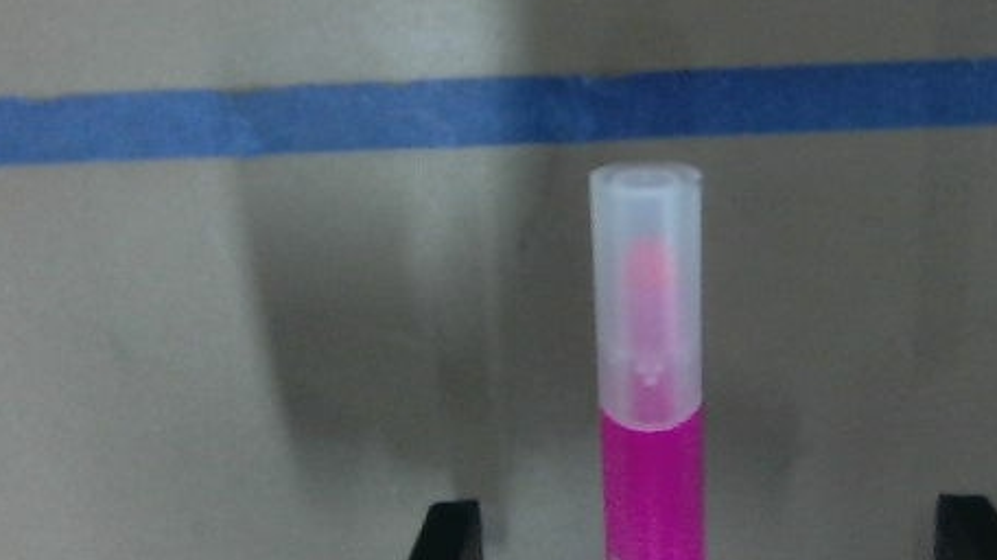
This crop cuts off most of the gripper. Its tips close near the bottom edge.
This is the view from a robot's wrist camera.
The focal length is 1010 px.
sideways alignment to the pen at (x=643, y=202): 1.0 centimetres to the left
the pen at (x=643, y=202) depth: 14.4 centimetres
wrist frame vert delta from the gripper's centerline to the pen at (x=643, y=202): 5.6 centimetres up
